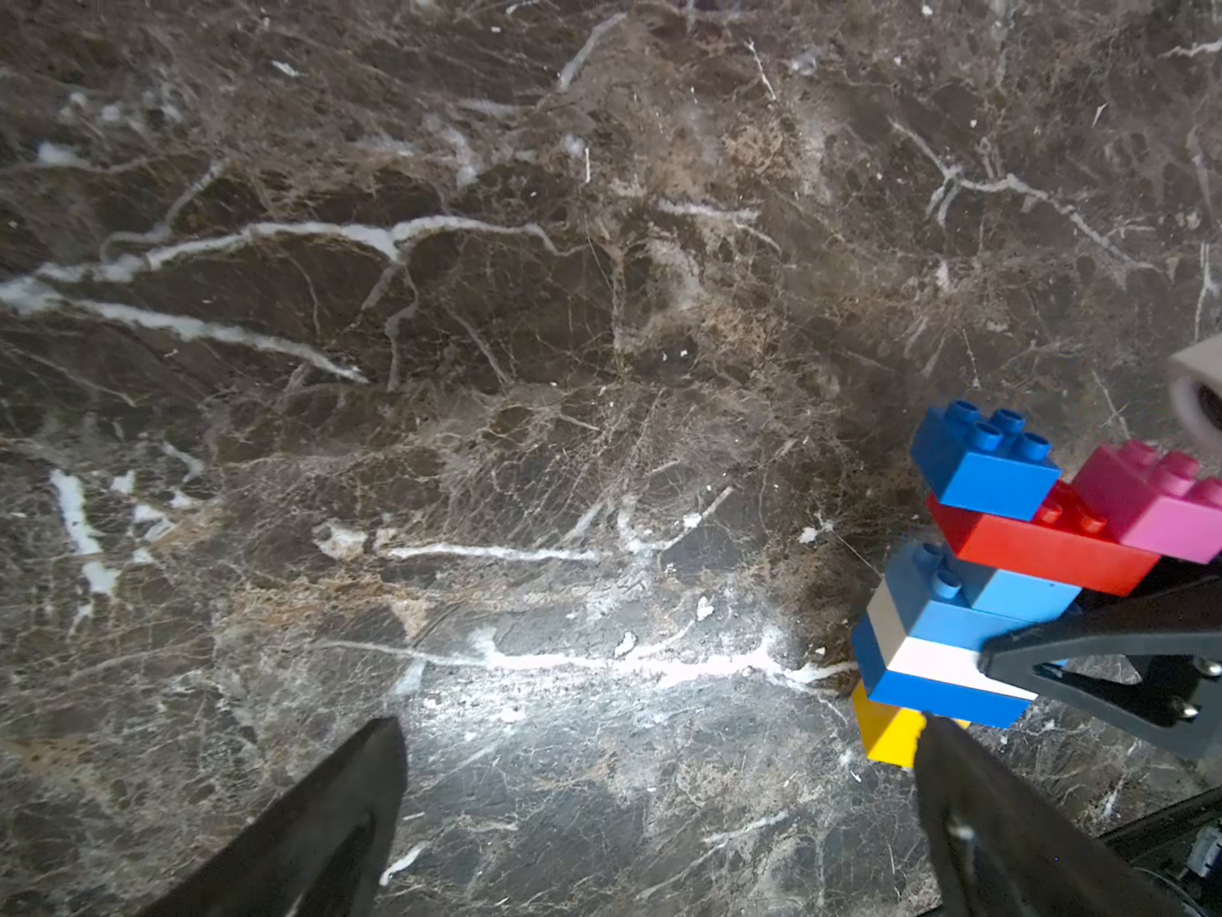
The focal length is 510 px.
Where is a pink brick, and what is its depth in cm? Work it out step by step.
Location: (1171, 513)
Opposite edges: (1148, 550), (1173, 451)
Size in pixels = sqrt((1173 - 1148)**2 + (550 - 451)**2) = 102 px
True size ~ 3.2 cm
Depth = focal length * true size / size in pixels = 510 * 3.2 / 102 = 16.0 cm
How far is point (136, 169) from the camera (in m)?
0.16
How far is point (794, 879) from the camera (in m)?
0.27
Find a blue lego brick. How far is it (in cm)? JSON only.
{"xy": [988, 469], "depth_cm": 16.2}
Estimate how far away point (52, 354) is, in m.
0.16
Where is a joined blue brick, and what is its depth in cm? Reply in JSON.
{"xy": [1009, 594], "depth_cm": 18.4}
